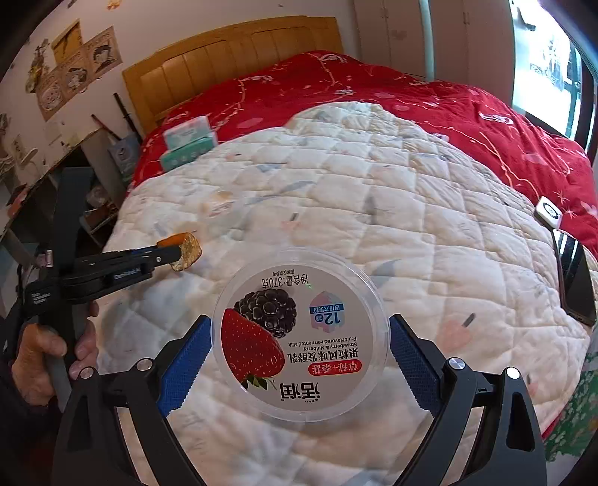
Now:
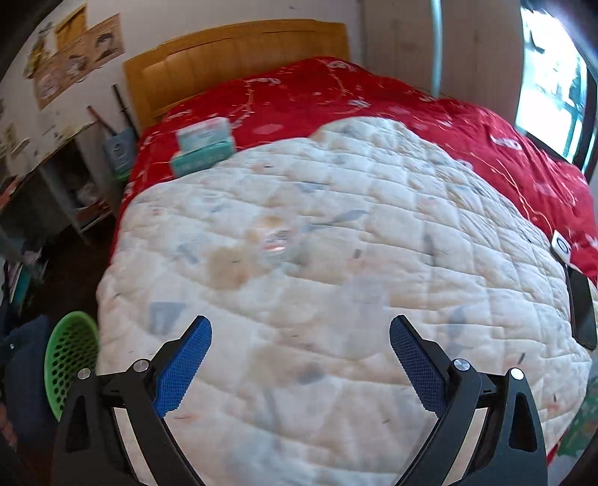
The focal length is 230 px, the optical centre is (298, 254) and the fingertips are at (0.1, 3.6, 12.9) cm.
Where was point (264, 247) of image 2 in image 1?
[210, 215]
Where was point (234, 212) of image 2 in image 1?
[202, 194]
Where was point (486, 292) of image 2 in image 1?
[433, 249]
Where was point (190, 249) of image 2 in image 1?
[163, 225]
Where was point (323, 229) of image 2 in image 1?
[268, 199]
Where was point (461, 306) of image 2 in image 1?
[393, 260]
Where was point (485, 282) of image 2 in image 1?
[434, 239]
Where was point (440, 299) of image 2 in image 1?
[369, 254]
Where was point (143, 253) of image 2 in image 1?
[128, 232]
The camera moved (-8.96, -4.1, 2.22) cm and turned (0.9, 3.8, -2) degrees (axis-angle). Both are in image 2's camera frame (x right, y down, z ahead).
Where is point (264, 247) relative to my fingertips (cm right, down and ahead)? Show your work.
Match in image 1: (210, 215)
Lens distortion: too large to triangulate
Depth by eye ≈ 23.6 cm
Right of the camera = (x − centre x) × depth / focal length = (264 − 298) × 23.6 / 230 = -3.5 cm
Down from the camera = (y − centre y) × depth / focal length = (247 − 254) × 23.6 / 230 = -0.7 cm
From the fingertips = (right, down, depth) − fingertips = (-3.5, -0.7, 23.6) − (0.1, 3.6, 12.9) = (-3.6, -4.3, 10.7) cm
Would the fingertips close on that exact spot? no
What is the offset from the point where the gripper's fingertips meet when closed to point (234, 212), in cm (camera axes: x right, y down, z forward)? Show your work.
Match in image 1: (202, 194)
Lens distortion: too large to triangulate
Depth by eye ≈ 32.7 cm
Right of the camera ≈ -9.4 cm
Down from the camera ≈ -6.1 cm
From the fingertips = (right, down, depth) − fingertips = (-9.4, -6.1, 32.7) − (0.1, 3.6, 12.9) = (-9.5, -9.7, 19.8) cm
Would the fingertips close on that exact spot? no
